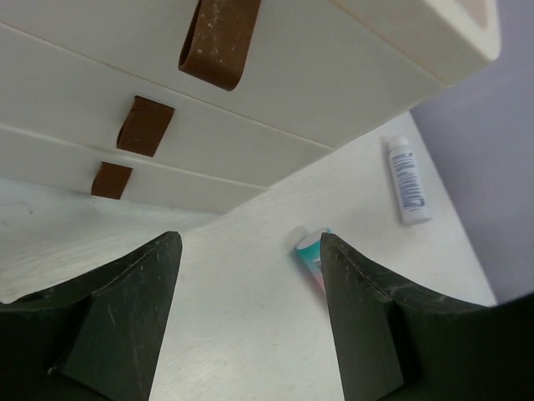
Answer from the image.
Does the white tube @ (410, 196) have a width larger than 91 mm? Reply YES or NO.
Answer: NO
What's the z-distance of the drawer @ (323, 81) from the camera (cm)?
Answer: 15.6 cm
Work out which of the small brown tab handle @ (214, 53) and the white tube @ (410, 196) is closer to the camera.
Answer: the small brown tab handle
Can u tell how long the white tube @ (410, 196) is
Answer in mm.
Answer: 153 mm
